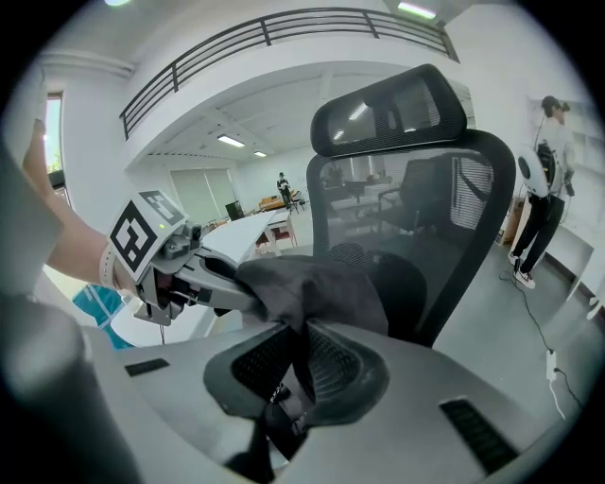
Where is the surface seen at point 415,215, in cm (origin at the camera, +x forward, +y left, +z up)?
(24.9, -23.7, 6.9)

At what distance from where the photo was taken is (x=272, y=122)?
2847 millimetres

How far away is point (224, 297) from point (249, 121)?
12.788 feet

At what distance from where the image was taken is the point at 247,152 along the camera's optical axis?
15.379 feet

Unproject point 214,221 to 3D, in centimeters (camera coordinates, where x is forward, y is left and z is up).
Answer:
(406.4, 277.4, 83.5)

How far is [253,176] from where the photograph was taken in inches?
220.22

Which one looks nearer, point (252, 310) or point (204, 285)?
point (204, 285)

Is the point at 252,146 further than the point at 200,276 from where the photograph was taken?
Yes

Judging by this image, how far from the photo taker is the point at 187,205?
126.01 inches

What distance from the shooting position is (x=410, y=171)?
0.231 metres

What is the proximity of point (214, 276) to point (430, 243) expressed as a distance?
0.374m

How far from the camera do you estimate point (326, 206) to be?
439 mm

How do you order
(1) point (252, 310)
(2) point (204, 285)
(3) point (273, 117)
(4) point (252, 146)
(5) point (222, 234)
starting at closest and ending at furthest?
(2) point (204, 285), (1) point (252, 310), (5) point (222, 234), (3) point (273, 117), (4) point (252, 146)

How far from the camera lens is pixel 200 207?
145.77 inches

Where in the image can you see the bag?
[317, 288]

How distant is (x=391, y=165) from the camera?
260 mm

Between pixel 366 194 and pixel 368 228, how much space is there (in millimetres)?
88

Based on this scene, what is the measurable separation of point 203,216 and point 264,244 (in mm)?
2996
